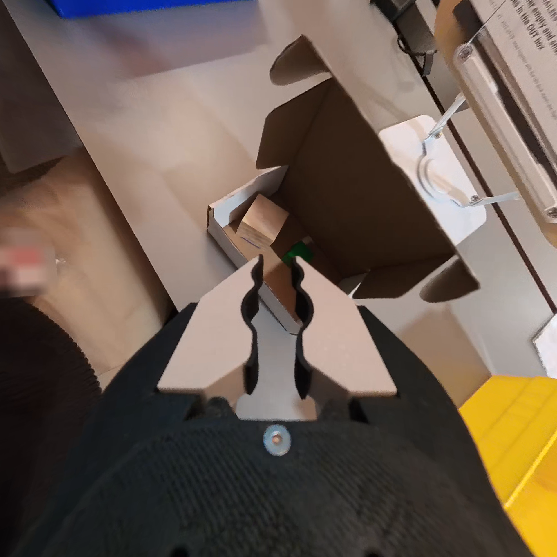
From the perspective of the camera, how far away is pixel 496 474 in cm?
22.7

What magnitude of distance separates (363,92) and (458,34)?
15.7 centimetres

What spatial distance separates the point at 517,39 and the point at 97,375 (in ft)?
1.791

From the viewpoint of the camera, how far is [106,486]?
4.3 centimetres

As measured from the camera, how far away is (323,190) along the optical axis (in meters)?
0.229

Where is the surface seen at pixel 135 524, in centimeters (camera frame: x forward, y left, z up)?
(3.9, 2.4, -4.1)

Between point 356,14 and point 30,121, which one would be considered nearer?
point 356,14

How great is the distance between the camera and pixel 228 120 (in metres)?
0.296

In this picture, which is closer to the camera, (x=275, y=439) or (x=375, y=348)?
(x=275, y=439)

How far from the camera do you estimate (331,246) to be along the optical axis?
28.0 centimetres

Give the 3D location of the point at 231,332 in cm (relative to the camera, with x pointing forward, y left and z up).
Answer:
(8.1, 1.6, -1.9)

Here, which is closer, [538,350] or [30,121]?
[538,350]

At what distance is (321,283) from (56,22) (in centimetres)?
40.1

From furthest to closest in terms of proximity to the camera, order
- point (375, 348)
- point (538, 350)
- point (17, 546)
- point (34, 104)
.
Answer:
point (34, 104) → point (538, 350) → point (17, 546) → point (375, 348)

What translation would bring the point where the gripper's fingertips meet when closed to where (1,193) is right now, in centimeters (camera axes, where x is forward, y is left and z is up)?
(13.1, 33.7, 8.9)

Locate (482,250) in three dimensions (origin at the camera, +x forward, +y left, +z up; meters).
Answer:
(0.418, -0.365, 0.051)

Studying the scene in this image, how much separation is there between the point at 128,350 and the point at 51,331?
3.00 inches

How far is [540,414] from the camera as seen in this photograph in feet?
0.865

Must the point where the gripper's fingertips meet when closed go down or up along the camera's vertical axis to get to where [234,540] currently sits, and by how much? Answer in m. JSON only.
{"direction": "down", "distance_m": 0.057}

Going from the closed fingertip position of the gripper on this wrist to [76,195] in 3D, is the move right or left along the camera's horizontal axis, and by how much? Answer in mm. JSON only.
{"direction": "left", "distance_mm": 240}

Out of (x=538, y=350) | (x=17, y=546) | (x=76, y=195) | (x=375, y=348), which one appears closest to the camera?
(x=375, y=348)

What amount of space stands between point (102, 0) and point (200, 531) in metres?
0.440

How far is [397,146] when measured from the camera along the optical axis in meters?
0.389

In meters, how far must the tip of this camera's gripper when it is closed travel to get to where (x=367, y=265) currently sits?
0.137

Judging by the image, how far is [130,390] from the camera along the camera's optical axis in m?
0.063

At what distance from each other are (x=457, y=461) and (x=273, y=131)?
0.665 ft

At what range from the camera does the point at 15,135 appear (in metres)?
0.695
